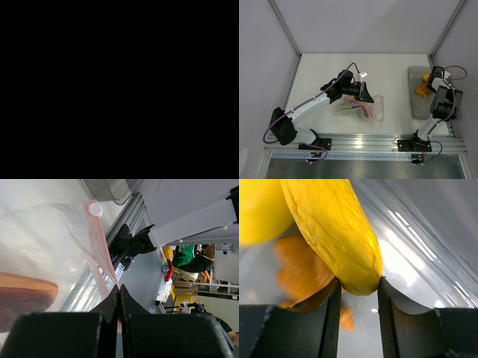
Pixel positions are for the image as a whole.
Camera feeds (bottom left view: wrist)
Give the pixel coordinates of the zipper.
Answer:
(100, 249)

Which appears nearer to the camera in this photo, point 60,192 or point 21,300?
point 21,300

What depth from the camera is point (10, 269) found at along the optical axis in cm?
27.1

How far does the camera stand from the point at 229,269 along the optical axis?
3.049 ft

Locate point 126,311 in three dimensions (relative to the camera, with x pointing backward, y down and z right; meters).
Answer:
(-0.081, 0.023, 0.003)

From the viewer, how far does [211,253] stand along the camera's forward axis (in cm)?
132.4

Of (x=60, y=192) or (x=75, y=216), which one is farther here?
(x=75, y=216)

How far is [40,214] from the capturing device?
308mm

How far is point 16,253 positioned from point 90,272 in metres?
0.192

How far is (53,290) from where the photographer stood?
0.332 metres

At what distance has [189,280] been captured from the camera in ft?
13.676

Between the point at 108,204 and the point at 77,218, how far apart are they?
0.495ft

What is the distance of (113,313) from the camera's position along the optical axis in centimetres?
7.8

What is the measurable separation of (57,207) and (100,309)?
0.335 meters

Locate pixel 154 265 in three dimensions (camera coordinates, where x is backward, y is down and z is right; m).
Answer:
(-0.814, -0.022, 0.185)

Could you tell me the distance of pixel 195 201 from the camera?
602mm

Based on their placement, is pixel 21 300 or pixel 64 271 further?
pixel 64 271

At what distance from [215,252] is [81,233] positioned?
91.4 cm
